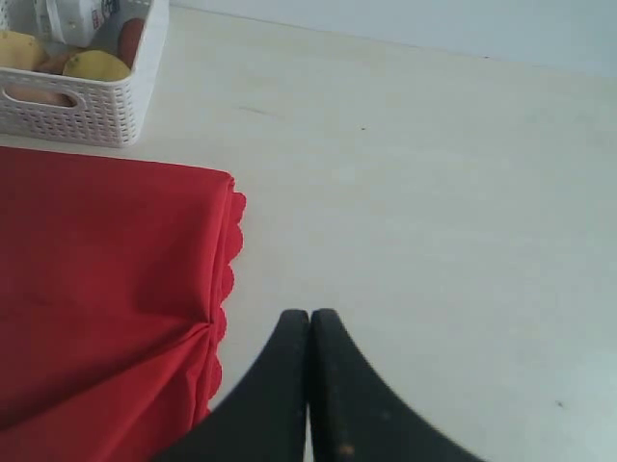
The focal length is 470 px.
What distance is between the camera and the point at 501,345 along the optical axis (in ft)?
1.34

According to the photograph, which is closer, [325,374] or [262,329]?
[325,374]

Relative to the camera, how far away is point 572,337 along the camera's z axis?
1.386ft

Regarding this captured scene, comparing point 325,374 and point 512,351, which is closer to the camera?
point 325,374

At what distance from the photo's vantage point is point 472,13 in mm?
549

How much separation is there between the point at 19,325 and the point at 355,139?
1.129ft

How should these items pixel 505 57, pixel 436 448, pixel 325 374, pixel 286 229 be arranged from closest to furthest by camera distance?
1. pixel 436 448
2. pixel 325 374
3. pixel 286 229
4. pixel 505 57

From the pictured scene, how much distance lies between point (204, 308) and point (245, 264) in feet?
0.19

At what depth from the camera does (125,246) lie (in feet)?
1.24

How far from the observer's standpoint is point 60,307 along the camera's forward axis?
347mm

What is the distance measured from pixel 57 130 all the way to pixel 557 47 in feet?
1.85

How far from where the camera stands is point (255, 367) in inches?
3.45

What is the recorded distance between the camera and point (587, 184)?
0.52m

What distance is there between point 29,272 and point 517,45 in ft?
1.88

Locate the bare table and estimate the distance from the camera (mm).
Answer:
[434,192], 484 mm

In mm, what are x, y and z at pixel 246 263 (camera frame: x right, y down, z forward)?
(-52, 44, 409)

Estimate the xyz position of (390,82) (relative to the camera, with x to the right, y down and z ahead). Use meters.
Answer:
(0.100, -0.155, 0.564)

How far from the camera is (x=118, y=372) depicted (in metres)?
0.33
